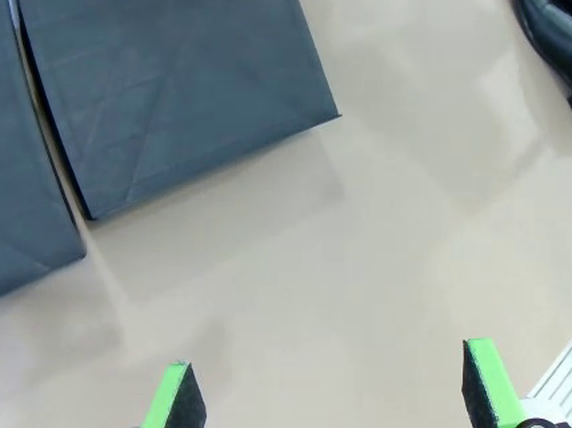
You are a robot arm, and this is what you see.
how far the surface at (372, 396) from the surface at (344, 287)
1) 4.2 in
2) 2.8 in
1
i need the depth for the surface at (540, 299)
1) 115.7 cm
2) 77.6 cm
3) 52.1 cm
3
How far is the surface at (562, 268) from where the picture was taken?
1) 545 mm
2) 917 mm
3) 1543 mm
1
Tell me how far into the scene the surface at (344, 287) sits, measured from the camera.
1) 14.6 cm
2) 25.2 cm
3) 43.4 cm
3
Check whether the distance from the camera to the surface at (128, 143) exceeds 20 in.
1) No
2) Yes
1
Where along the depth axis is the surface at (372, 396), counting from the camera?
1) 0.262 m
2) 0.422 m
2
